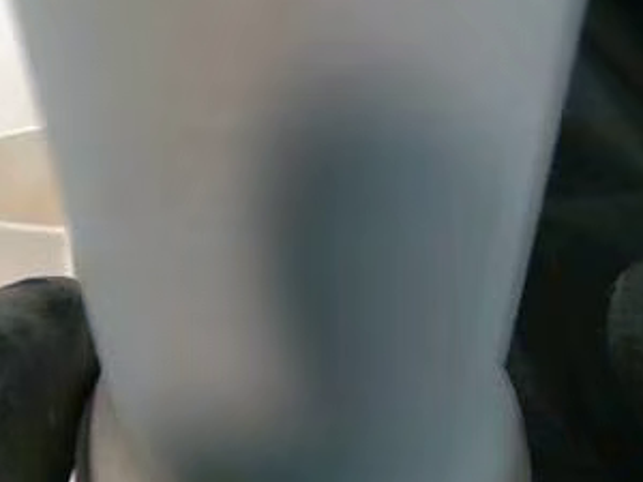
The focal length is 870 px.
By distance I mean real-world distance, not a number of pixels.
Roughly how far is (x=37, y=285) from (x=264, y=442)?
28 mm

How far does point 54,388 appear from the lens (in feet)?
0.229

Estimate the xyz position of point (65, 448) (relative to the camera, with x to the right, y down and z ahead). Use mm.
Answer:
(-21, 17, 72)

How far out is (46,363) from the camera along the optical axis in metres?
0.070

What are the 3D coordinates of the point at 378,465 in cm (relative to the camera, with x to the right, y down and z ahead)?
(0.4, 1.6, 6.4)

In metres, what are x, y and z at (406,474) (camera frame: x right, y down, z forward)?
(0.006, 0.017, 0.066)

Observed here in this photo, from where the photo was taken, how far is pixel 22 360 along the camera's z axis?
6.8cm

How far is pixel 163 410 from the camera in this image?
66 mm

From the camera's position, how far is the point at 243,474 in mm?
65

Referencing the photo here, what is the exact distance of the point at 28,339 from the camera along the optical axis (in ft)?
0.230

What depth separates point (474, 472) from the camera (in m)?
0.069

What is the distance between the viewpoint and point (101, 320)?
69 mm

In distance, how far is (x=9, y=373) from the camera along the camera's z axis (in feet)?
0.219
